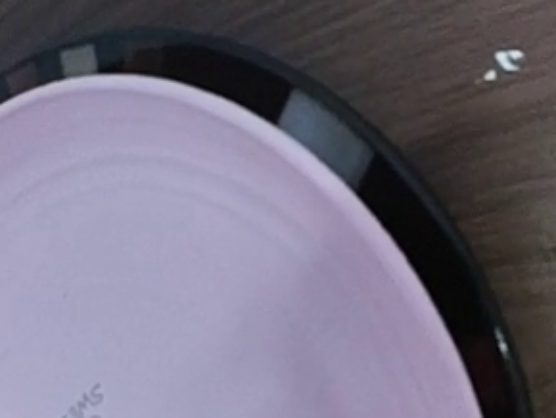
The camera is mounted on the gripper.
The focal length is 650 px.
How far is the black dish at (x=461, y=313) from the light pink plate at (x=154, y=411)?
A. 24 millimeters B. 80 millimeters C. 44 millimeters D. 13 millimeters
B
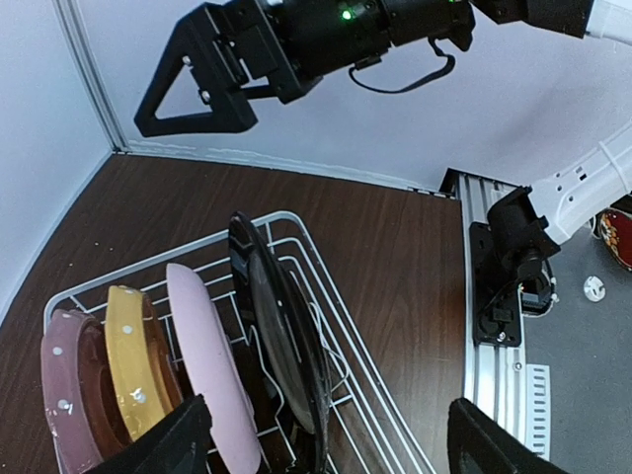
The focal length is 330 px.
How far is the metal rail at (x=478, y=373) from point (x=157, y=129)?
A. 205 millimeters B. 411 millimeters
B
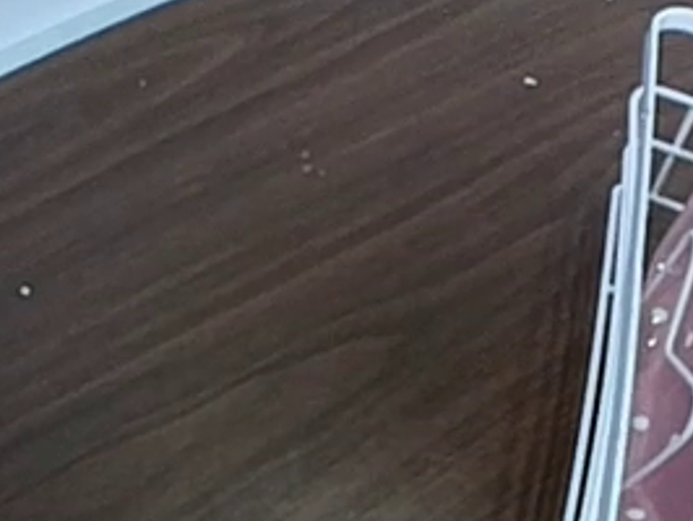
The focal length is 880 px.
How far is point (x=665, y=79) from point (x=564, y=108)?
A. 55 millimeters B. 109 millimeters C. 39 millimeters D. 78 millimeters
D
